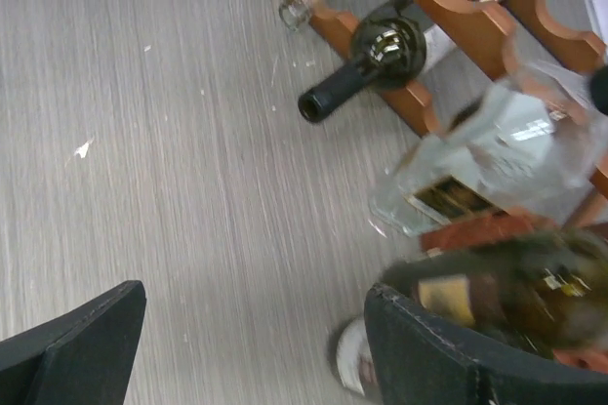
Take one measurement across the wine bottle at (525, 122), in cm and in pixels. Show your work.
Real span ~ 8.0 cm
Opposite edges: (505, 77), (557, 194)
Span in the image = sqrt((557 - 505)**2 + (194 - 77)**2) = 128 px
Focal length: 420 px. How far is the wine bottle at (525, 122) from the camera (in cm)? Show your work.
Depth = focal length * real span / span in the image = 420 * 8.0 / 128 = 26.2 cm
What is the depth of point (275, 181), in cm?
41.8
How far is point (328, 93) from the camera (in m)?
0.35
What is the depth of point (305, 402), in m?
0.39
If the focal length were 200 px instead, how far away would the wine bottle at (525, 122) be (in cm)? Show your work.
Depth = focal length * real span / span in the image = 200 * 8.0 / 128 = 12.5 cm
